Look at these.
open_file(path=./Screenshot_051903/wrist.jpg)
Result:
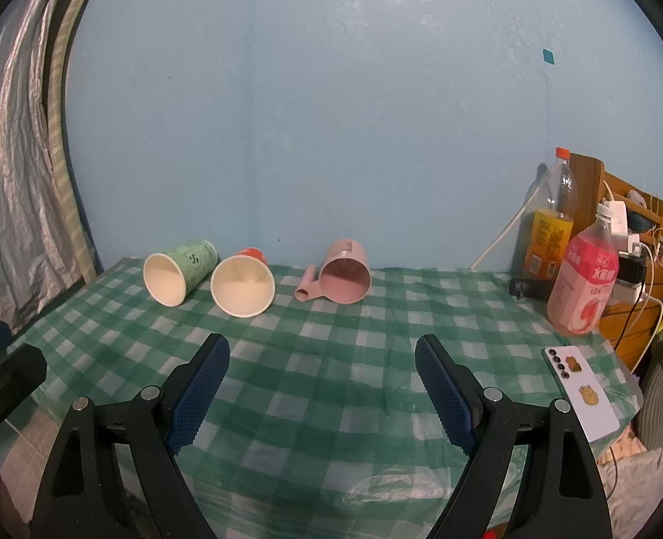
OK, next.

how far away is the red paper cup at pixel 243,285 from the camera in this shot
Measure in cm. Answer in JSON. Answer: {"answer_cm": 38.3}
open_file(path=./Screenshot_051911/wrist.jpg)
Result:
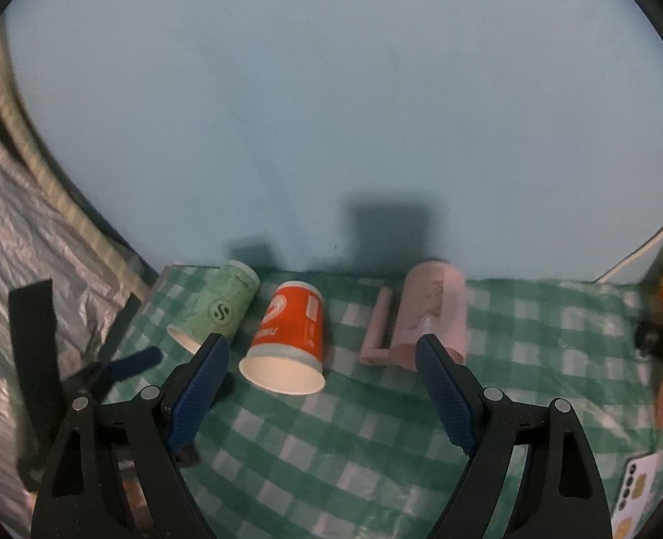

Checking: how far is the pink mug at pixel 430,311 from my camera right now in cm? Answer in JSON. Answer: {"answer_cm": 22.4}
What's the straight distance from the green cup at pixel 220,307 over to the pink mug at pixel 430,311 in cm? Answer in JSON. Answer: {"answer_cm": 24.1}
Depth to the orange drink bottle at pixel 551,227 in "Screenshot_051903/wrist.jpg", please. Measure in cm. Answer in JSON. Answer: {"answer_cm": 36.2}
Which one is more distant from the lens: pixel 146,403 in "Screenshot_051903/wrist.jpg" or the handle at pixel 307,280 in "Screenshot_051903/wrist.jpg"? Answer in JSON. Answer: {"answer": "handle at pixel 307,280 in \"Screenshot_051903/wrist.jpg\""}
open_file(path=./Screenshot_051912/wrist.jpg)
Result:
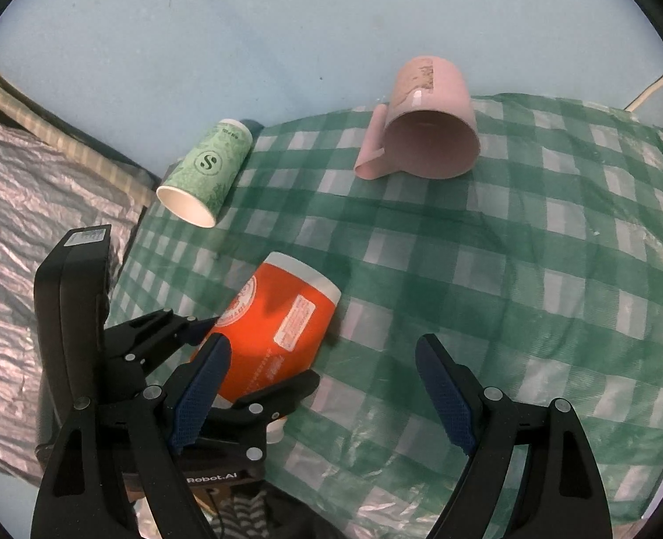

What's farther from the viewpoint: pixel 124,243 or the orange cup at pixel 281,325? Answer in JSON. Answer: {"answer": "pixel 124,243"}
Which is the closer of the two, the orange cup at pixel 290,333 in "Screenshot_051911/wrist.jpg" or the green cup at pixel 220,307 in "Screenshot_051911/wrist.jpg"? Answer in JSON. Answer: {"answer": "orange cup"}
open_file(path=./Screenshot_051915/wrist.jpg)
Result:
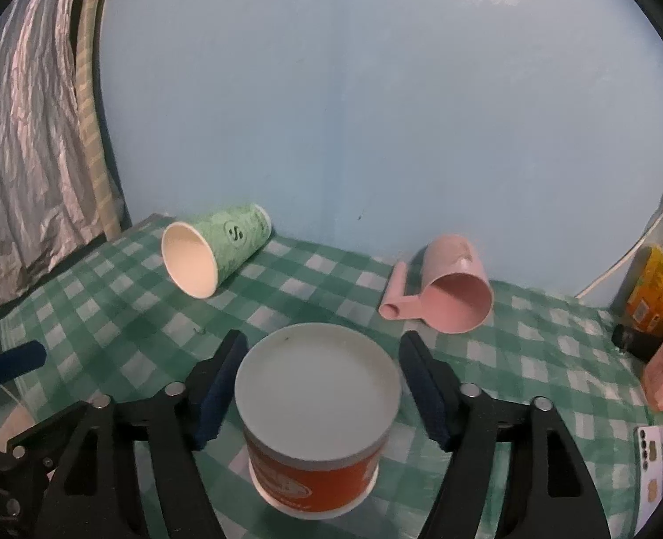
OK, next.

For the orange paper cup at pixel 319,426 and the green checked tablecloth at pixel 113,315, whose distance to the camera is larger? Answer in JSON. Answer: {"answer": "green checked tablecloth"}
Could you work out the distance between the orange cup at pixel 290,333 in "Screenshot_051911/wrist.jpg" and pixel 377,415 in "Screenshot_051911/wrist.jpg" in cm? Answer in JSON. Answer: {"answer_cm": 12.1}
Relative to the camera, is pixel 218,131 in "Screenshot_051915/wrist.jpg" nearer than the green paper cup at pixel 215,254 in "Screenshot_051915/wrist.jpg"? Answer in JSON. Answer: {"answer": false}
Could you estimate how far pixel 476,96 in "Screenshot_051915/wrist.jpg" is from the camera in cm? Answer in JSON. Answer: {"answer_cm": 22.9}
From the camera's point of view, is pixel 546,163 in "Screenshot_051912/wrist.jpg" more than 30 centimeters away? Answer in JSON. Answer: {"answer": false}
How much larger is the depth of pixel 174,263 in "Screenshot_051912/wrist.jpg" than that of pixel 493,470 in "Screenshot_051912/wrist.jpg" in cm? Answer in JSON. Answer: {"answer_cm": 29.0}
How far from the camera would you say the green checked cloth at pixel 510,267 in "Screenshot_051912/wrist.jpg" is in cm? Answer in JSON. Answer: {"answer_cm": 15.8}
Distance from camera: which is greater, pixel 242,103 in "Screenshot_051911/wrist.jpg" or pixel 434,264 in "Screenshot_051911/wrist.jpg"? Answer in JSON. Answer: {"answer": "pixel 434,264 in \"Screenshot_051911/wrist.jpg\""}
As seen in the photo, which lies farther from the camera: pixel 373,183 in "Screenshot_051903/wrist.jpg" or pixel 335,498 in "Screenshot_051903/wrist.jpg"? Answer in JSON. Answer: {"answer": "pixel 373,183 in \"Screenshot_051903/wrist.jpg\""}
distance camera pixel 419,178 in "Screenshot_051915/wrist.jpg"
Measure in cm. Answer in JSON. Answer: {"answer_cm": 30.7}
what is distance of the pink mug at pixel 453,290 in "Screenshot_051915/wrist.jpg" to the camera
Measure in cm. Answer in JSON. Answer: {"answer_cm": 28.1}
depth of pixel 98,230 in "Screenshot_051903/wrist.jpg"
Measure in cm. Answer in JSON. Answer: {"answer_cm": 51.4}
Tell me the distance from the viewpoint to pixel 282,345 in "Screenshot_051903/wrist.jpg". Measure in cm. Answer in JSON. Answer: {"answer_cm": 31.3}
